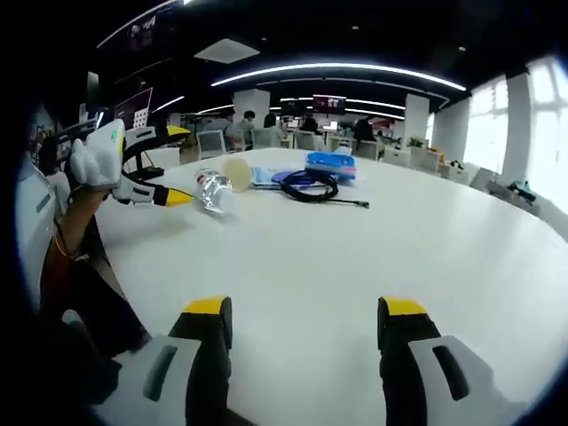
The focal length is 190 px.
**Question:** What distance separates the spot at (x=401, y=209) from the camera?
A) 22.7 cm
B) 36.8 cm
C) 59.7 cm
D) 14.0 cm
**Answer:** B

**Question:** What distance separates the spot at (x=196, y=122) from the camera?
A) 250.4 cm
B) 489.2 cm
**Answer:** B

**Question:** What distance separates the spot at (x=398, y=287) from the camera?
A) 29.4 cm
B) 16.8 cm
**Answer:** B

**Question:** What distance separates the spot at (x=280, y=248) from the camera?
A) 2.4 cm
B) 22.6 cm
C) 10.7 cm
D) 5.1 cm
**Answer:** B

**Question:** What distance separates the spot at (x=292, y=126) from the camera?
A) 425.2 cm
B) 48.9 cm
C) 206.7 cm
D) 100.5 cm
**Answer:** A

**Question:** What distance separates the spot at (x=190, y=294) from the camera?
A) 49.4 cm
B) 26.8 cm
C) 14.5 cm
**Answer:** C

